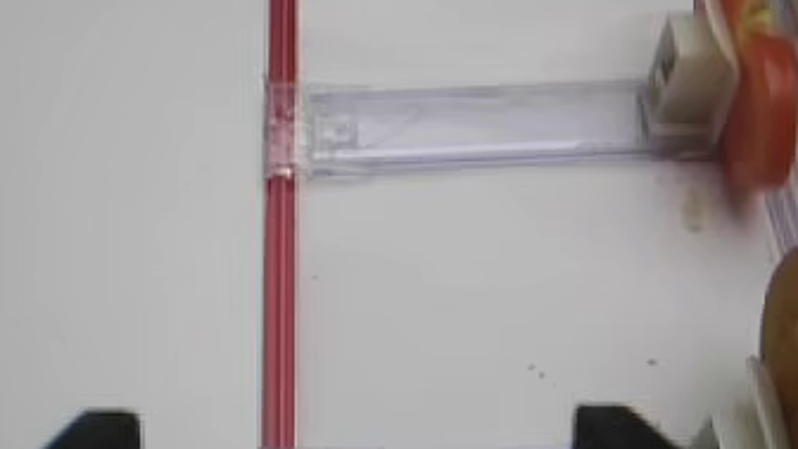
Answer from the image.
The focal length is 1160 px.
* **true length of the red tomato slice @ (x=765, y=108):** 2 in
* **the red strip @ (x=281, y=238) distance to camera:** 15 in
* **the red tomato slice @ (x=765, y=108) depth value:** 13 in
